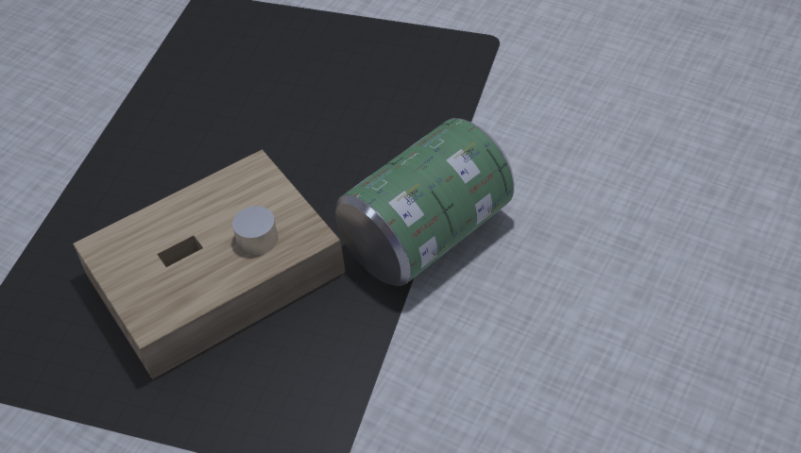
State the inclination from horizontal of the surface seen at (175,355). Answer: 90°
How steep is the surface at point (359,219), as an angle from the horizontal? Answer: 90°
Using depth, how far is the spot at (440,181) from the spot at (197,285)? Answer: 7 inches
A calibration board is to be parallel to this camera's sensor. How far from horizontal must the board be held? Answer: 41°
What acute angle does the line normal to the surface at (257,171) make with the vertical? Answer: 0°
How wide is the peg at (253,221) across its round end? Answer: 1 inch
